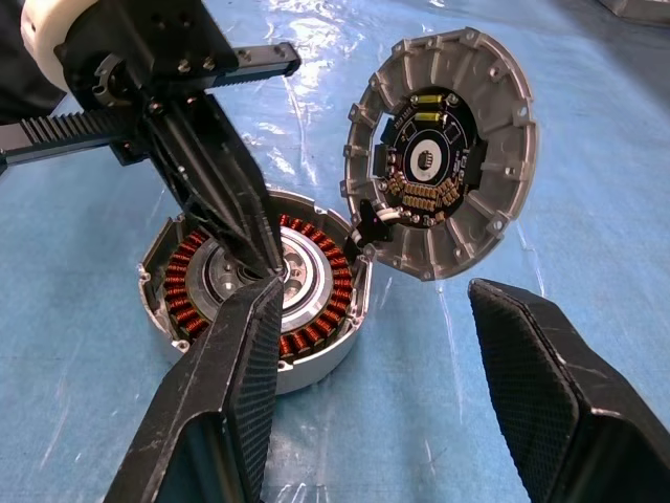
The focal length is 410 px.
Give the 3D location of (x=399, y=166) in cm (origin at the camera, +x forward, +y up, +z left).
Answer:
(16.6, 3.5, -2.7)

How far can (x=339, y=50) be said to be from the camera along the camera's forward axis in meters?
0.392

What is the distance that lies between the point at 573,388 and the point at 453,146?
10.0 cm

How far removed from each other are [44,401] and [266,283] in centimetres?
11.7

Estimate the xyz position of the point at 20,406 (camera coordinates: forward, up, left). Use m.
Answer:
(0.147, -0.055, 0.114)

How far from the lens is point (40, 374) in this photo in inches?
6.12

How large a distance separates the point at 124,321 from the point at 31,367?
0.118ft

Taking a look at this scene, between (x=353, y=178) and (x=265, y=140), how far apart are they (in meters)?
0.118

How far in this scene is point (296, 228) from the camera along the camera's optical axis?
7.57 inches

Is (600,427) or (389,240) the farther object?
(389,240)

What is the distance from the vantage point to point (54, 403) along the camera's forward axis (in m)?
0.150

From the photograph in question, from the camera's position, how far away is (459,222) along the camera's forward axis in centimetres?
14.2

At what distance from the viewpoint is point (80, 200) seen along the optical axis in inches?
8.61

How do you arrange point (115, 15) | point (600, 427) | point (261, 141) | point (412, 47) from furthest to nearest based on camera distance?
point (261, 141), point (412, 47), point (115, 15), point (600, 427)

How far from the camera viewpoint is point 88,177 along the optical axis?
0.232 metres

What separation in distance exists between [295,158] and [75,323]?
16.0cm

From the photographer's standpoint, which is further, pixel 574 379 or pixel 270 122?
pixel 270 122

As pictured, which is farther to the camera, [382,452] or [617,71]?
[617,71]

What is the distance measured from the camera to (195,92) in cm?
14.7

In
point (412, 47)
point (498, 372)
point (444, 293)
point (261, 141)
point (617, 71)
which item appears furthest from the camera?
point (617, 71)

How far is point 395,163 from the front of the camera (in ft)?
0.549

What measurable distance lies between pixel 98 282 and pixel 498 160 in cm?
17.4

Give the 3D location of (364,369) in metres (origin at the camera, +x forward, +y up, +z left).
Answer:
(0.179, -0.051, -0.014)
